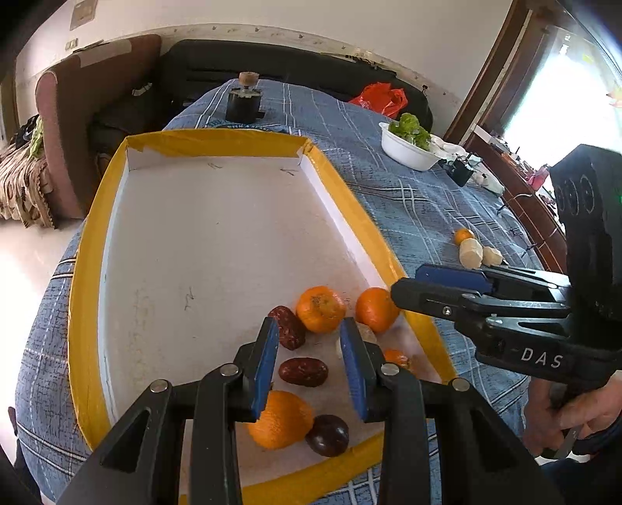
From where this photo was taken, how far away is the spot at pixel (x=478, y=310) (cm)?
Roughly 9.1 cm
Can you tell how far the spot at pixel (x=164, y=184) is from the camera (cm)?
Roughly 20.9 cm
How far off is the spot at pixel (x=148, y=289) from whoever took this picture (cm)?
Roughly 14.7 cm
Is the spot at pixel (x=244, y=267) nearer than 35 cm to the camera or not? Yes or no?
Yes
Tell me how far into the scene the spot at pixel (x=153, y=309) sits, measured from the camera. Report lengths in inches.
Roughly 5.6 in
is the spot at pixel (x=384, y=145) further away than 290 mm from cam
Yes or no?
Yes
